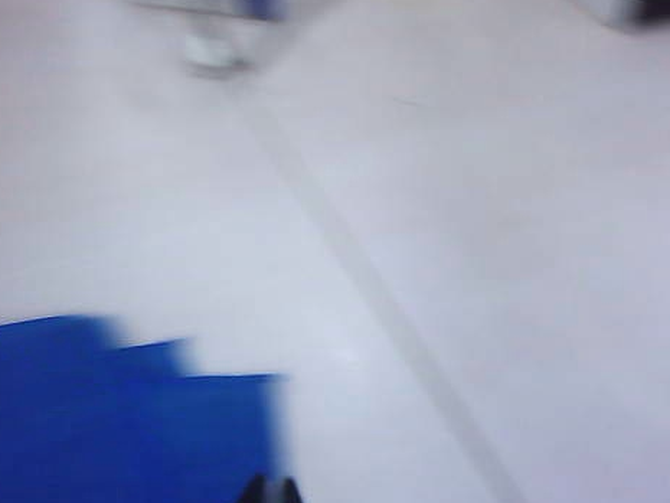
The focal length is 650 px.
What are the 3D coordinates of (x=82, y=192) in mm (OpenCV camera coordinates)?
(-125, -29, 325)

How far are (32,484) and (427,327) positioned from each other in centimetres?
16.7

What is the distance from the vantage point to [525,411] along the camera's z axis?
0.277 m

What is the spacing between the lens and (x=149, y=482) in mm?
227

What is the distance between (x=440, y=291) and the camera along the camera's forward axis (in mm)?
313

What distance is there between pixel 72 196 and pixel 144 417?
0.132 m

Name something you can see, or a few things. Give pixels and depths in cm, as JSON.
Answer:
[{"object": "rag", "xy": [52, 454], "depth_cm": 22.9}]

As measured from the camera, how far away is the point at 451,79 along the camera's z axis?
42.9 centimetres

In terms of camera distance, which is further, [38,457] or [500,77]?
[500,77]

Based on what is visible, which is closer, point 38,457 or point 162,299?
point 38,457

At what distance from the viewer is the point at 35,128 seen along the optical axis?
0.350 meters

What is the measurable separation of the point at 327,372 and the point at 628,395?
0.132m

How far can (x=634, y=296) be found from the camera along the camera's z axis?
12.86 inches

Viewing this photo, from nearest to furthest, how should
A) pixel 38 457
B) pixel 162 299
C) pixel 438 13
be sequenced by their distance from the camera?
pixel 38 457, pixel 162 299, pixel 438 13

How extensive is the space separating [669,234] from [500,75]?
6.03 inches

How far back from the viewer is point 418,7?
0.484 metres

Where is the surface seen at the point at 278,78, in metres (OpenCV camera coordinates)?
(-0.035, -0.109, 0.406)

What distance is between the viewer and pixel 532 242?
0.342 meters
